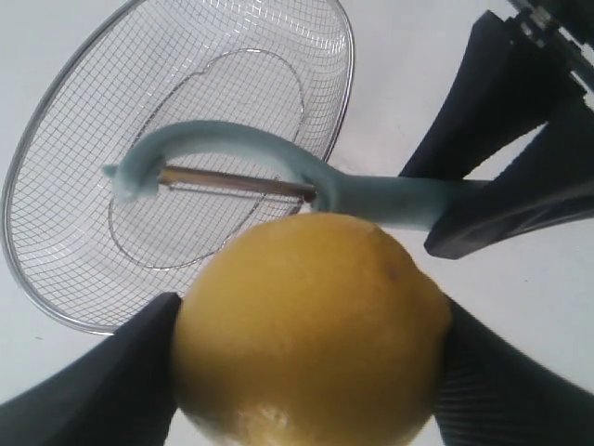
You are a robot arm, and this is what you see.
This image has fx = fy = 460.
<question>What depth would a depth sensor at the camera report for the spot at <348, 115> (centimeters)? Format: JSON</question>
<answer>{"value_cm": 38.8}</answer>
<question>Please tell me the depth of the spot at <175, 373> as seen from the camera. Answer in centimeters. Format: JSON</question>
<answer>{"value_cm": 10.0}</answer>
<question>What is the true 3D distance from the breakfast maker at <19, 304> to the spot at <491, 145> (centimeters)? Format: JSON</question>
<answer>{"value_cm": null}</answer>
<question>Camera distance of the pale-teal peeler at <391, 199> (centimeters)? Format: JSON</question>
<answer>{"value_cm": 15.8}</answer>
